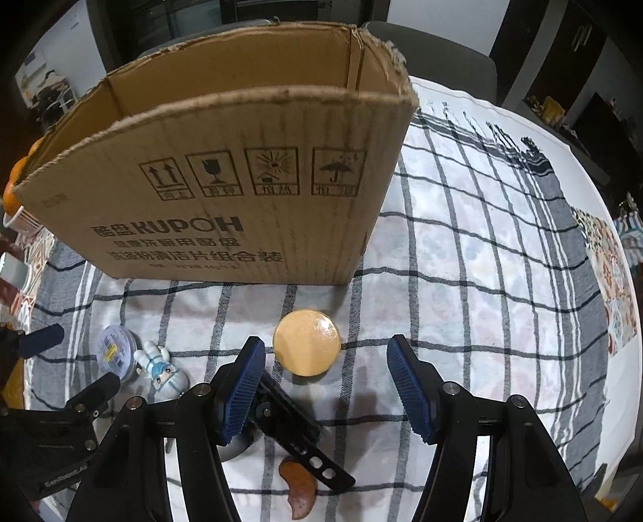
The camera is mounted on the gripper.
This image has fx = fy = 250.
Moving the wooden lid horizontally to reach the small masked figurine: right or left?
left
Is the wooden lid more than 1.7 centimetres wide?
yes
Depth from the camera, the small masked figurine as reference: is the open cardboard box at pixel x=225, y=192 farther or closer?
closer
